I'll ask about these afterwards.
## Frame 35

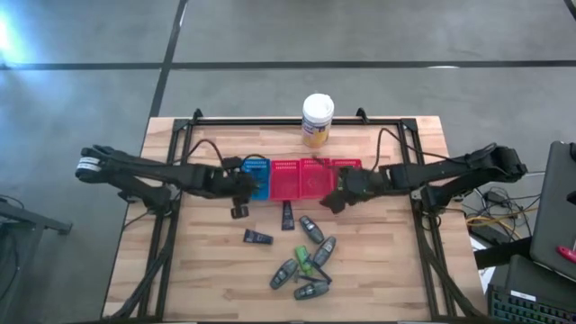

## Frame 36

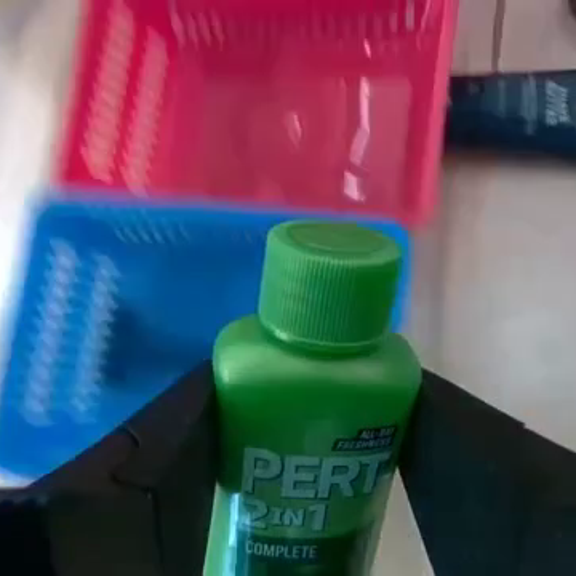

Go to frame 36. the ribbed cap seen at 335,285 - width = 2.2 cm
